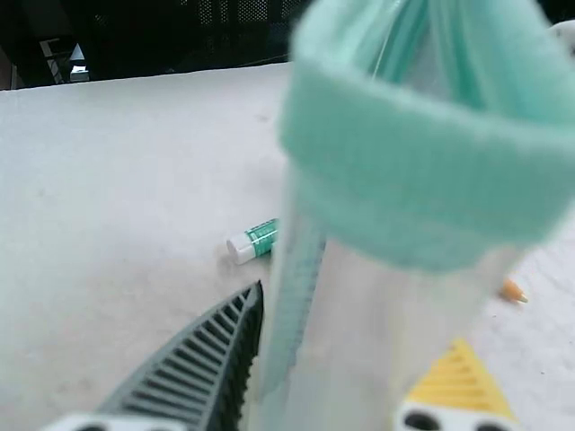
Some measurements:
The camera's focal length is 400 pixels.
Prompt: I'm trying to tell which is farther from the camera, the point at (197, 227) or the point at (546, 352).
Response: the point at (197, 227)

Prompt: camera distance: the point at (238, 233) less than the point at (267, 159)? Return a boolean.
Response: true

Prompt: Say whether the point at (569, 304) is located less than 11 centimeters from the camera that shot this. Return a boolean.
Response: false

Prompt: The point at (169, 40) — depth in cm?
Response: approximately 56.9 centimeters

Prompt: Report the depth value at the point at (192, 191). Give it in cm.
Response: approximately 33.2 centimeters

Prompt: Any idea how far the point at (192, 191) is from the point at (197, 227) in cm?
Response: approximately 4.0 centimeters

